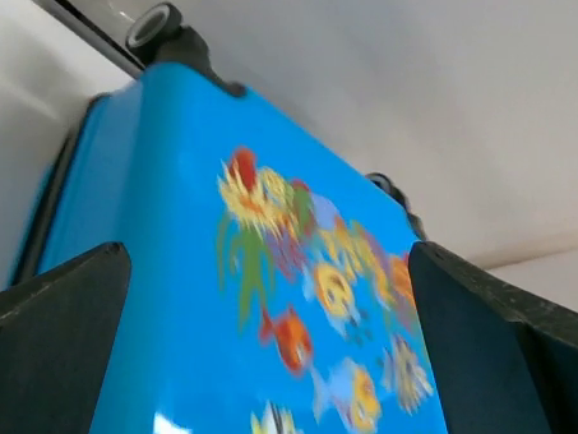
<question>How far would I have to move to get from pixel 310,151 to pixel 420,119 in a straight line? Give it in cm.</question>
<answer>My estimate is 27.7 centimeters.</answer>
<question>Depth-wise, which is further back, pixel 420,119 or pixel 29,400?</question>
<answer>The farther one is pixel 420,119.</answer>
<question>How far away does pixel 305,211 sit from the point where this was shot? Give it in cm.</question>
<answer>Roughly 38.3 centimeters from the viewpoint.</answer>
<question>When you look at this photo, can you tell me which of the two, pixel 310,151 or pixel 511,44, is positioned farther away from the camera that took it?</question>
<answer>Probably pixel 511,44.</answer>
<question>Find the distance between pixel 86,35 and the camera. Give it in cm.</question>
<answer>The camera is 48.7 centimeters from pixel 86,35.</answer>
